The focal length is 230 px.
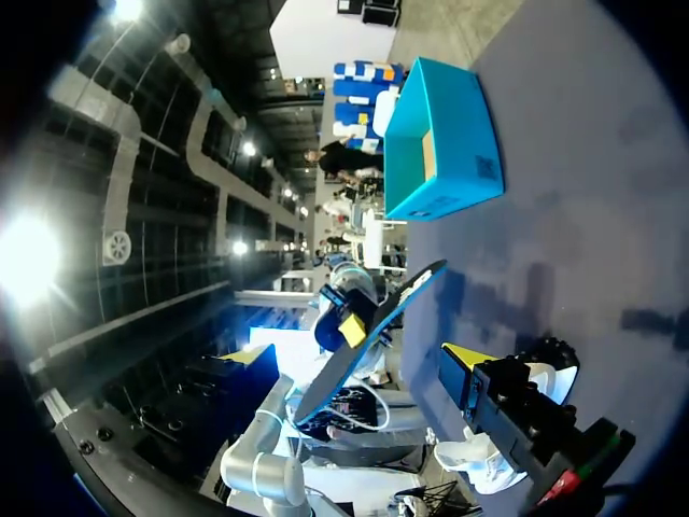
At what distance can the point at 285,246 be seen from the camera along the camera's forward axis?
7.38 metres

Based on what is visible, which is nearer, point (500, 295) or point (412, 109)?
point (500, 295)

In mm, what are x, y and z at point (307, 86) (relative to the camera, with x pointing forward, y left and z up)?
(4907, 1498, 5117)

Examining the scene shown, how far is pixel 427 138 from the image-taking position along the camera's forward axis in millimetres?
624

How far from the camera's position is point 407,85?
400 mm

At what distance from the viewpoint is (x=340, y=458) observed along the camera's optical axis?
2045mm

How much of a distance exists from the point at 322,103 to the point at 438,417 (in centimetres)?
737.6

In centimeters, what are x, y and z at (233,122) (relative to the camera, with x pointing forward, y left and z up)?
(479.9, 362.0, 408.5)

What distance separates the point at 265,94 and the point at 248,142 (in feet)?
5.49

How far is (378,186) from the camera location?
4688 mm

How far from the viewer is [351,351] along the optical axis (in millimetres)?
239

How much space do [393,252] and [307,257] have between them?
4508mm

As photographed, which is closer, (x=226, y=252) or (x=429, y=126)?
(x=429, y=126)

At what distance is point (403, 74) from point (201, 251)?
574.0 centimetres

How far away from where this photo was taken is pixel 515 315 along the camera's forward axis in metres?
0.30

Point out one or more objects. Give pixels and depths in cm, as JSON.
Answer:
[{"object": "insole", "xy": [371, 339], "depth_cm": 22.3}]

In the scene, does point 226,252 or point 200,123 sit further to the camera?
point 226,252

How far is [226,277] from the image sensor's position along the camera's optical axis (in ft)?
18.67
